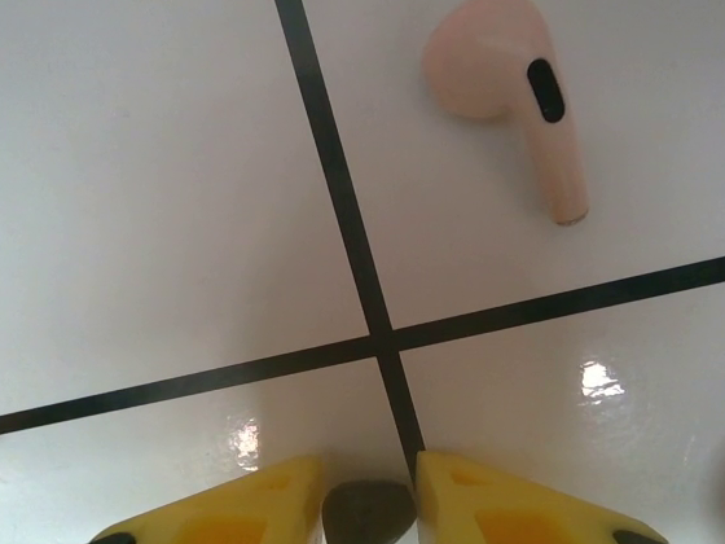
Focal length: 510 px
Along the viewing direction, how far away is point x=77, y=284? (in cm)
Around 9.1 cm.
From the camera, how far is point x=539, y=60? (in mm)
Around 62 mm.
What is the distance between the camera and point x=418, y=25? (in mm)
Around 75 mm.
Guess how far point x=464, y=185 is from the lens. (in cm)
Around 7.9 cm.
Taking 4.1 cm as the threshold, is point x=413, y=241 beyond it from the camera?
Yes.
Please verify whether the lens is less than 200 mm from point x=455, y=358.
Yes.
